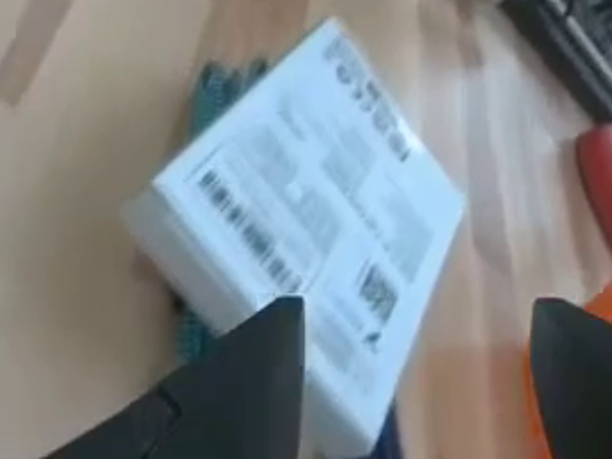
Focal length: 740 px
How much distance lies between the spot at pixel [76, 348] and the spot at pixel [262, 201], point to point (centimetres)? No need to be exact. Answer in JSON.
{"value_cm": 6}
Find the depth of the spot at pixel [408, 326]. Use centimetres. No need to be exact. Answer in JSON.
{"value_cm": 21}
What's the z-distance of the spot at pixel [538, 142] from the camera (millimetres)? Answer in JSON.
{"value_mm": 496}
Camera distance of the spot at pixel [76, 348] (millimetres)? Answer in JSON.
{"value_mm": 178}
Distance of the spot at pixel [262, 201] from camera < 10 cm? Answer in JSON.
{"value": false}
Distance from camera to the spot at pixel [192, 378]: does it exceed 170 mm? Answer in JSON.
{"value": false}
